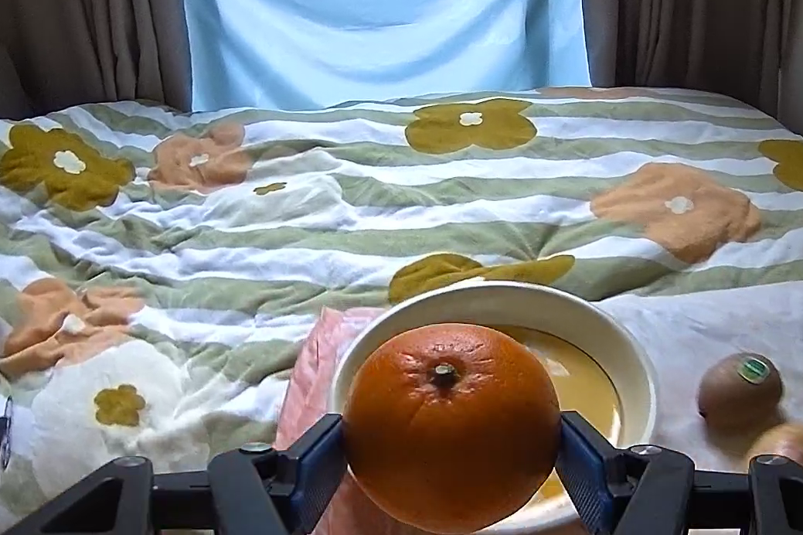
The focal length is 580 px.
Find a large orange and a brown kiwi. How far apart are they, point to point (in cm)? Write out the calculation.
Large orange: pixel (453, 407), depth ≈ 12.3 cm
Brown kiwi: pixel (740, 390), depth ≈ 32.3 cm
Difference across the image ≈ 18.3 cm
Depth difference = 32.3 - 12.3 = 20.0 cm
Distance = √(difference across the image² + depth difference²) = √(18.3² + 20.0²) = 27.1 cm
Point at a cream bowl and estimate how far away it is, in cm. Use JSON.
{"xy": [483, 303], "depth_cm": 41.2}
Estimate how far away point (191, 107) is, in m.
1.511
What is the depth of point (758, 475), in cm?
8.8
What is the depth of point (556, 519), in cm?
26.7
